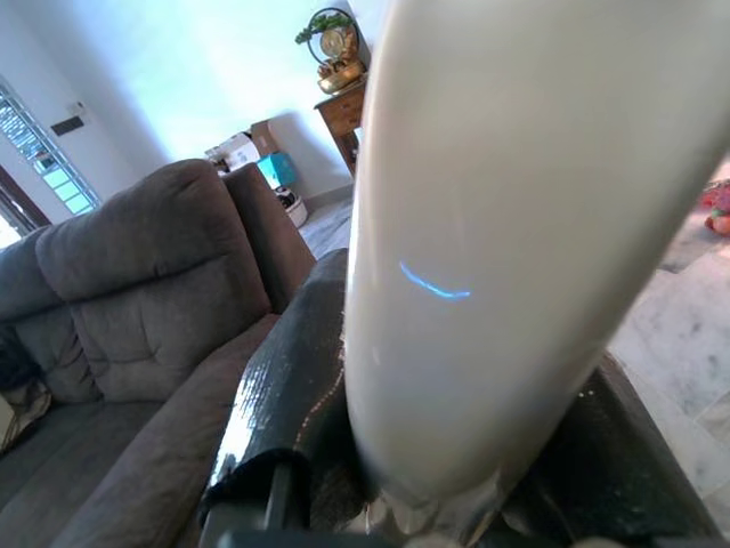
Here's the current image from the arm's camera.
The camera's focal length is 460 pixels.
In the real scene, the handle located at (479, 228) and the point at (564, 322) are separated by 2 cm, point to point.
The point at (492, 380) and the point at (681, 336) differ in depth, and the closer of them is the point at (492, 380).
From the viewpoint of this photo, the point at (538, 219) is 6 cm away.
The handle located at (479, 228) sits 6 cm from the camera.
